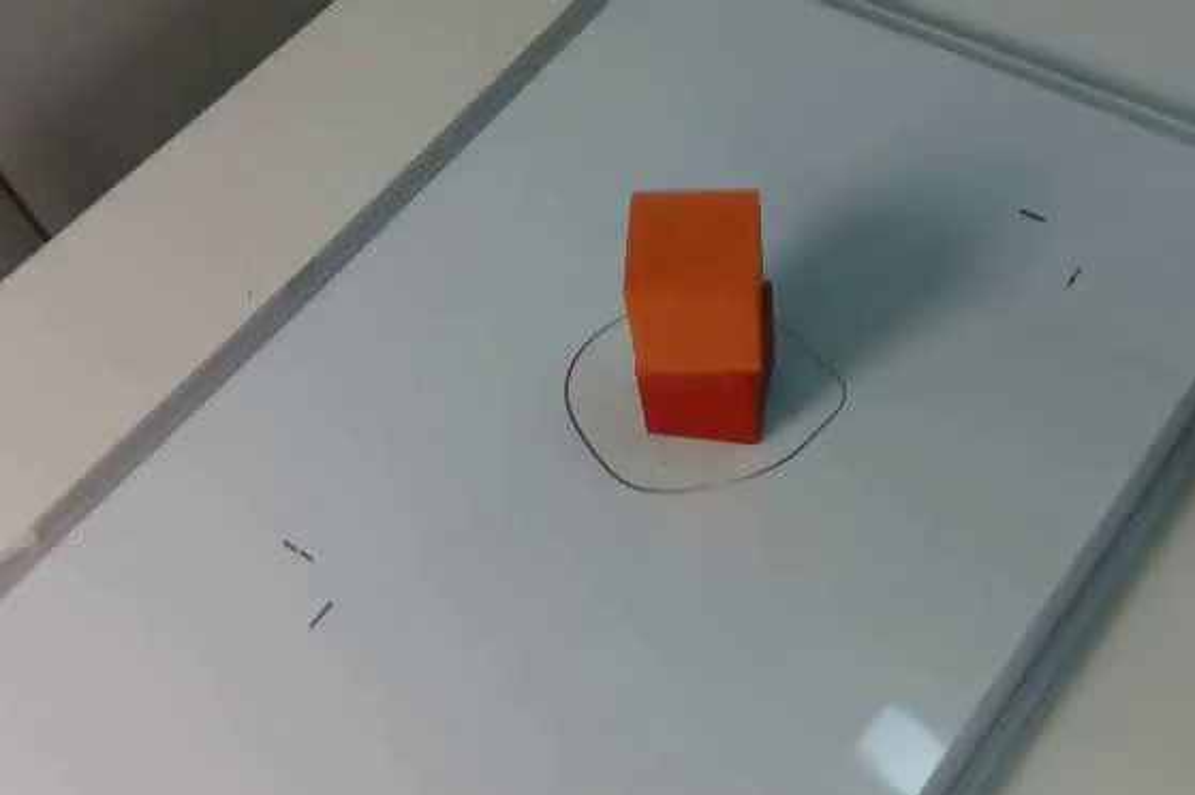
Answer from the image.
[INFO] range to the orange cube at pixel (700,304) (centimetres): 48
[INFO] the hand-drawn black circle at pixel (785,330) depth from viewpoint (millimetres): 590
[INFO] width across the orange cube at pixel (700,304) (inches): 2
